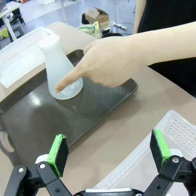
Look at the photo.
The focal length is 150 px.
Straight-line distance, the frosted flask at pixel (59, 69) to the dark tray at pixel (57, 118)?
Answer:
The 3D distance between the frosted flask at pixel (59, 69) and the dark tray at pixel (57, 118) comes to 0.130 m.
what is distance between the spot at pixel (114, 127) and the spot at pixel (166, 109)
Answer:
The straight-line distance between the spot at pixel (114, 127) and the spot at pixel (166, 109) is 0.148 m.
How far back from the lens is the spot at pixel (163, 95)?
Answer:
From where the picture was taken, the spot at pixel (163, 95) is about 0.399 m away.
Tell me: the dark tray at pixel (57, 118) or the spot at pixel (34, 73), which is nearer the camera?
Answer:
Of the dark tray at pixel (57, 118) and the spot at pixel (34, 73), the lower depth value goes to the dark tray at pixel (57, 118).
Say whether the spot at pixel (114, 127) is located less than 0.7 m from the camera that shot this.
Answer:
Yes
